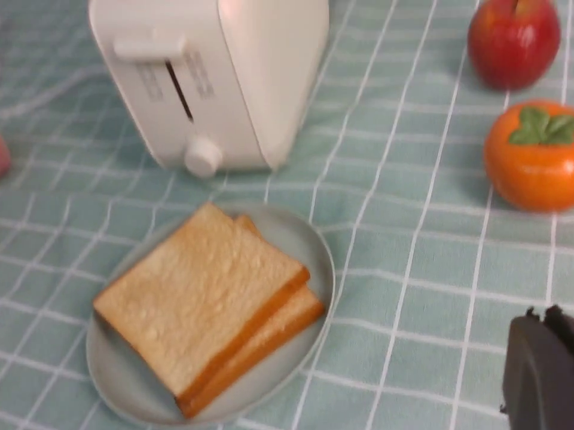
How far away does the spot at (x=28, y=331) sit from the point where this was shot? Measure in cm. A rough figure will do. 46
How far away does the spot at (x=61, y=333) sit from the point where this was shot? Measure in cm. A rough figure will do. 45
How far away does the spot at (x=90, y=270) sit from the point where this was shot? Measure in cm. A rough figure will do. 49
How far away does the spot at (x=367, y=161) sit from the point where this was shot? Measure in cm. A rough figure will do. 49
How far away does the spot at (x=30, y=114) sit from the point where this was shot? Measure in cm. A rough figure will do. 71
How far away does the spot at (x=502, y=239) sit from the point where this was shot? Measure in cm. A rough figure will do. 40
